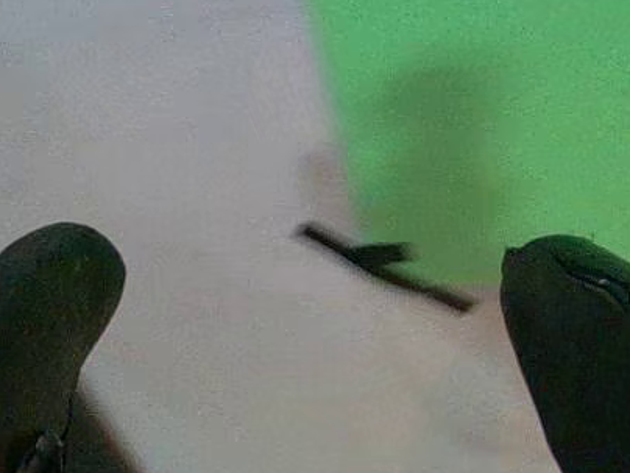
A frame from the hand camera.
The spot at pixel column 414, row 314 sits 431 mm from the camera.
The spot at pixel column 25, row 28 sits 352 mm from the camera.
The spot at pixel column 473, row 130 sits 337 mm from the camera.
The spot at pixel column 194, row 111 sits 365 mm from the camera.
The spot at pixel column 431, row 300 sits 419 mm from the camera.
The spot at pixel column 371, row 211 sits 384 mm from the camera.
